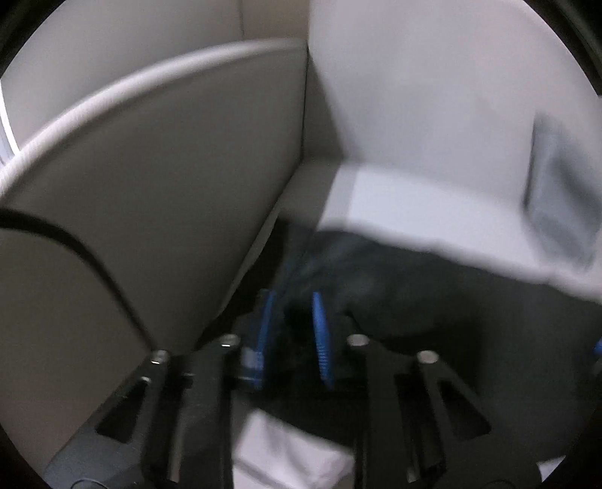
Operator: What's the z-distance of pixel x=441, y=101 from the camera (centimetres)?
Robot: around 27.2 cm
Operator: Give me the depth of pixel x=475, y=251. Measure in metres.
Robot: around 0.240 m
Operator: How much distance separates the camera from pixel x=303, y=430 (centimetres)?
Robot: around 12.0 cm
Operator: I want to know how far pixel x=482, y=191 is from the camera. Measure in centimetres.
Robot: around 33.1 cm
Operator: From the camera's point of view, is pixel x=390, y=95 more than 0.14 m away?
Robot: yes
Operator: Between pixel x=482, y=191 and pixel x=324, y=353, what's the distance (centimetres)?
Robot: around 45.0 cm
